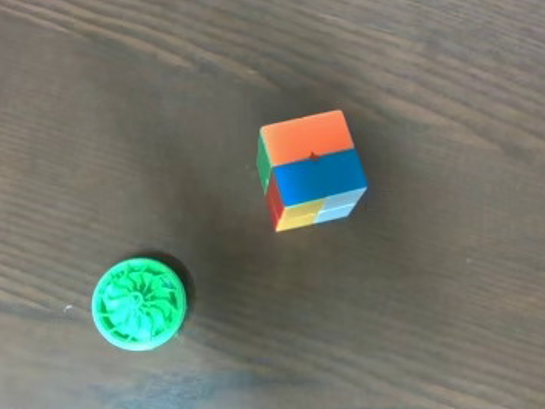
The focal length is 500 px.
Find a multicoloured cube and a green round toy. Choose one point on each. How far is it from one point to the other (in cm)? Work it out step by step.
Multicoloured cube: at (312, 179), depth: about 27.4 cm
Green round toy: at (138, 306), depth: about 27.6 cm
Difference across the image: about 11.8 cm
Depth difference = 27.6 - 27.4 = 0.2 cm
Distance = sqrt(difference across the image^2 + depth difference^2) = sqrt(11.8^2 + 0.2^2) = 11.8 cm
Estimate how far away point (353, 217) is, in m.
0.325
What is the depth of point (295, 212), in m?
0.284
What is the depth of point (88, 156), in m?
0.316
